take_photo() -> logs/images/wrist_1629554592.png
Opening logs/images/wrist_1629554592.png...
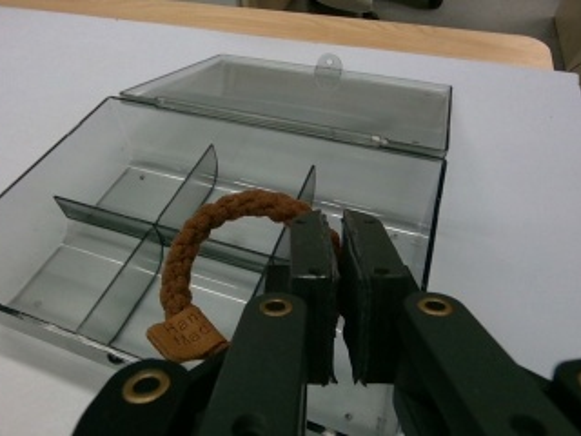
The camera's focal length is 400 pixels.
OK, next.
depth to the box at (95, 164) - 220 mm
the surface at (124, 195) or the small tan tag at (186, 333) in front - the small tan tag at (186, 333)
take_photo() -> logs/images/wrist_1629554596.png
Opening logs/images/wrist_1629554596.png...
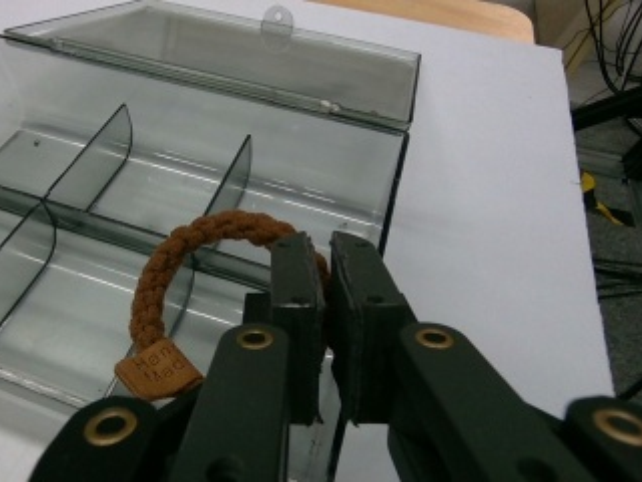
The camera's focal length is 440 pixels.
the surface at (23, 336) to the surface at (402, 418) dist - 136 mm
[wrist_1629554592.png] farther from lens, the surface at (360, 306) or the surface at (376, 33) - the surface at (376, 33)
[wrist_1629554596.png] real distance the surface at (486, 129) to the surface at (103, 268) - 201 mm
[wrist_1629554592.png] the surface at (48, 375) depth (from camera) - 166 mm
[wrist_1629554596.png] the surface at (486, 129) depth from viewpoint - 240 mm
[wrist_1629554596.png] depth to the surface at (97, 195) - 180 mm
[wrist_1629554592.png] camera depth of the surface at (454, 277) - 186 mm
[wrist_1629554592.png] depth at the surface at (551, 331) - 166 mm
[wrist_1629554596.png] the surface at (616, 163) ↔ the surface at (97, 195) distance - 1415 mm
